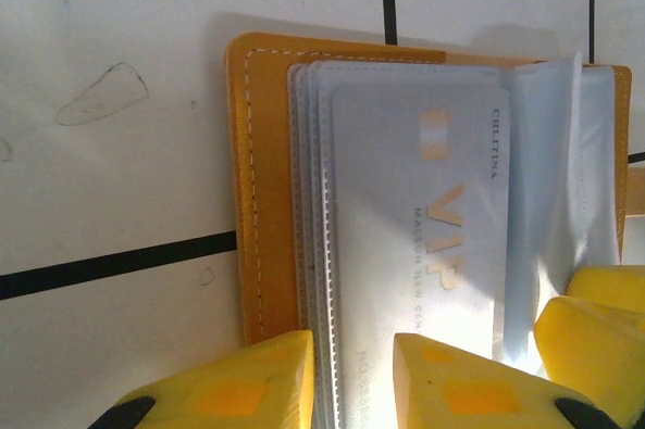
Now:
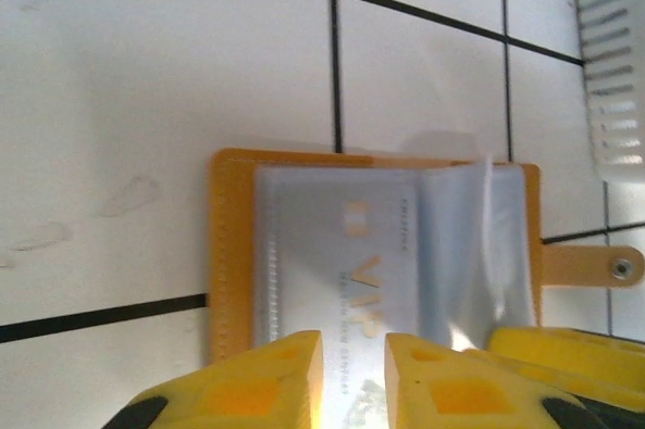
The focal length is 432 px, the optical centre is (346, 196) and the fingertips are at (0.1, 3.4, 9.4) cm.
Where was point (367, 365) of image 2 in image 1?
[441, 323]
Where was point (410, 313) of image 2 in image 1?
[499, 256]
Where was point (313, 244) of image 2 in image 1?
[379, 172]
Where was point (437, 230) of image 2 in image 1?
[524, 149]
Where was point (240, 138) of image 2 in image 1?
[265, 21]
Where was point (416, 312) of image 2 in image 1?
[505, 255]
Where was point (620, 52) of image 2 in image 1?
out of view
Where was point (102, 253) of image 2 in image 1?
[72, 180]
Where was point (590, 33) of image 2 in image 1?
out of view
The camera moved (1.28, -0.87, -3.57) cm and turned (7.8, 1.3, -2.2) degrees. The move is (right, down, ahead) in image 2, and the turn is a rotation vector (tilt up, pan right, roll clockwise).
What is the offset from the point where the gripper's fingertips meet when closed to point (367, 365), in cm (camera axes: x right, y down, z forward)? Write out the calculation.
Same point in image 1: (441, 323)
Lens distortion: small
Without the rotation = (441, 323) rotated by (-7.8, -1.3, 2.2) degrees = (429, 393)
Parallax in x = 429 - 367 = 62 px
Pixels from centre = 429 - 346 = 83 px
Depth = (focal length * move right - pixels from centre * move ahead) / parallax = (432 * 1.28 - 83 * (-3.57)) / 62 = (552.96 - (-296.31)) / 62 = 849.27 / 62 = 13.7 cm
Right of the camera = (x - centre x) * depth / focal length = (367 - 346) * 13.7 / 432 = 0.7 cm
Down from the camera = (y - centre y) * depth / focal length = (365 - 196) * 13.7 / 432 = 5.4 cm
From the fingertips = (right, down, depth) - fingertips = (0.7, 5.4, 13.7) - (0.1, 3.4, 9.4) = (0.6, 2.0, 4.3) cm
Between the fingers? no
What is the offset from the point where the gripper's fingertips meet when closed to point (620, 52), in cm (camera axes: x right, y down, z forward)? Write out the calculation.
Same point in image 1: out of view, so can't triangulate
Estimated depth ~ 22.6 cm
Right of the camera ~ 14.6 cm
Down from the camera ~ -7.7 cm
From the fingertips = (right, down, depth) - fingertips = (14.6, -7.7, 22.6) - (0.1, 3.4, 9.4) = (14.5, -11.1, 13.2) cm
Between the fingers? no
